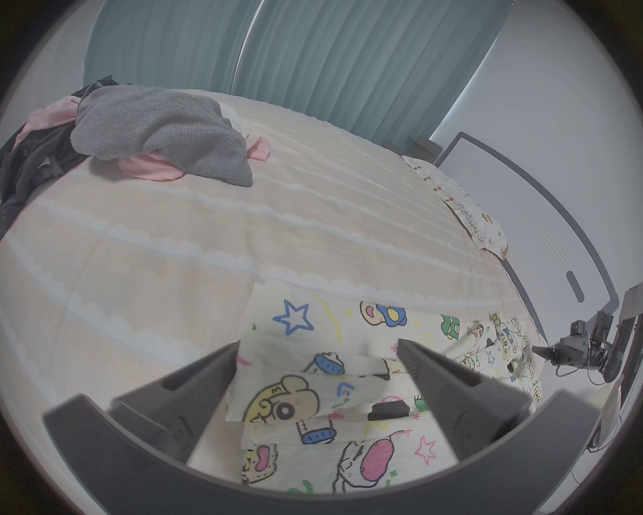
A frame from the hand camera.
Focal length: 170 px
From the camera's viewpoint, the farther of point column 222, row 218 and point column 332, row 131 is point column 332, row 131.
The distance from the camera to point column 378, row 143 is 1.345 m.
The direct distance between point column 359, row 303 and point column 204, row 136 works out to 0.260 m.
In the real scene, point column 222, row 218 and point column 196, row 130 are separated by 0.126 m, point to point.
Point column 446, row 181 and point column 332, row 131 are 0.620 m apart.
